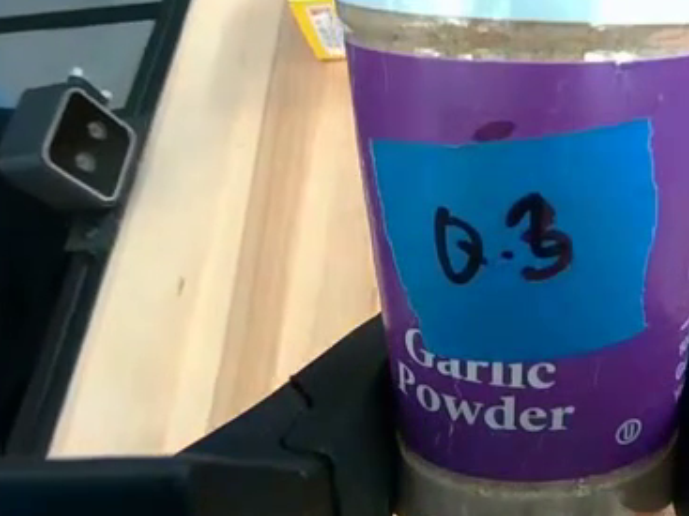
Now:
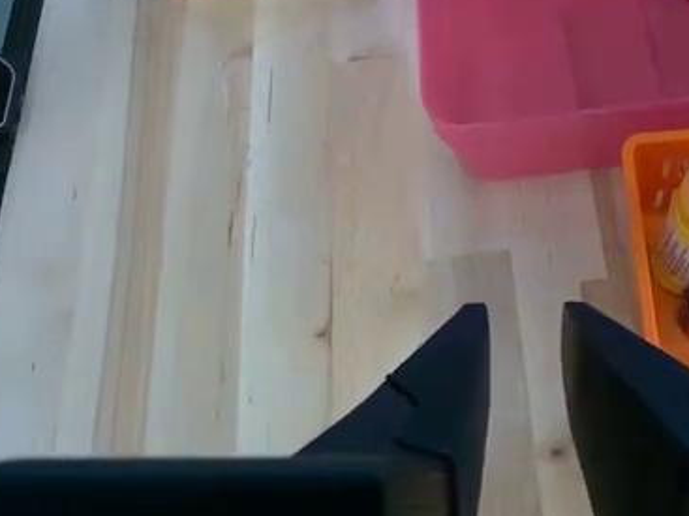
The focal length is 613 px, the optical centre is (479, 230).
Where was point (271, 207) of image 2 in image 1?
hidden
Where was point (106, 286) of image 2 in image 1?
[206, 407]
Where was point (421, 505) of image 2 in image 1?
on the gripper
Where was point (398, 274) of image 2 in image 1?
hidden
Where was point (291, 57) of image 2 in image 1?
hidden
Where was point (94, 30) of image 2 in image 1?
[223, 94]
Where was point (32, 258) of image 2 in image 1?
[127, 358]
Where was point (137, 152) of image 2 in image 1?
[258, 243]
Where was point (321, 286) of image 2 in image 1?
hidden
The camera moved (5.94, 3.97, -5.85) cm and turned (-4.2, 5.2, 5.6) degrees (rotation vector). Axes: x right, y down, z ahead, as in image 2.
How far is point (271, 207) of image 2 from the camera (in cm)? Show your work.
Same point in image 1: hidden, so can't triangulate
Depth ≈ 31.5 cm
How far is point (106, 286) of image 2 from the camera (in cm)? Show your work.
Same point in image 1: (206, 407)
Lens distortion: small
Without the rotation = (206, 407) rotated by (4.2, -5.2, -5.6) degrees = (160, 395)
Shift in y = 395 - 286 = 109 px
Pixels from centre = 395 - 230 = 165 px
Depth = (focal length × move down - pixels from centre × move ahead) / shift = (613 × 3.97 - 165 × (-5.85)) / 109 = (2433.61 - (-965.25)) / 109 = 3398.86 / 109 = 31.2 cm
